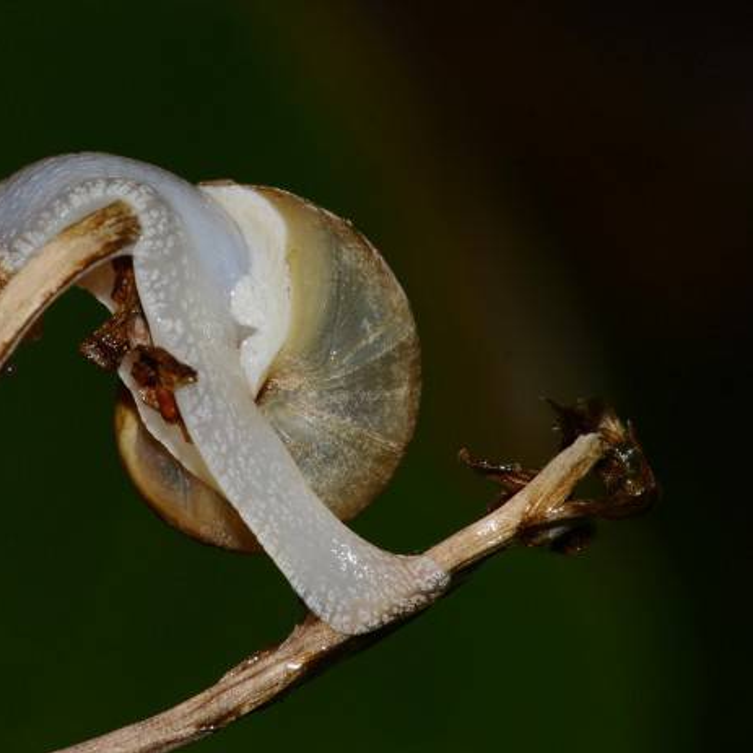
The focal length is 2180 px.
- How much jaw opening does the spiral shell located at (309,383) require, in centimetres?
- 1.3 centimetres
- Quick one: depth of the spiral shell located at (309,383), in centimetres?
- 8.7 centimetres
